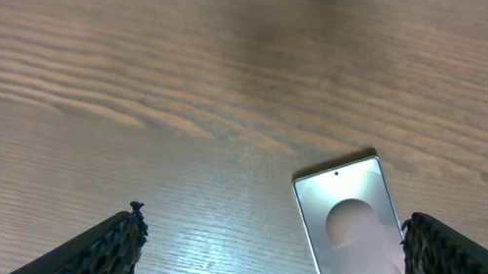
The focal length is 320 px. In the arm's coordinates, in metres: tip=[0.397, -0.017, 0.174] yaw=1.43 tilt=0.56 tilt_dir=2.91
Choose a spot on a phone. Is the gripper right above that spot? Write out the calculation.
Phone: at (352, 226)
Where the gripper would land: (260, 179)
Error right in the image ≈ 0.078 m
Error up in the image ≈ -0.038 m
Image right, in the arm's axes = (cos(yaw), sin(yaw)) = (cos(1.43), sin(1.43)) = (0.140, 0.990)
Image up, in the arm's axes = (-sin(yaw), cos(yaw)) = (-0.990, 0.140)
Move = error right * image right + error up * image up = 0.078 * (0.140, 0.990) + (-0.038) * (-0.990, 0.140) = (0.049, 0.072) m
New position = tip + move = (0.397, -0.017) + (0.049, 0.072) = (0.446, 0.055) m
Distance to move = sqrt(0.049^2 + 0.072^2) = 0.087 m
Lined up (within 0.02 m)? 0.087 >= 0.02, so no
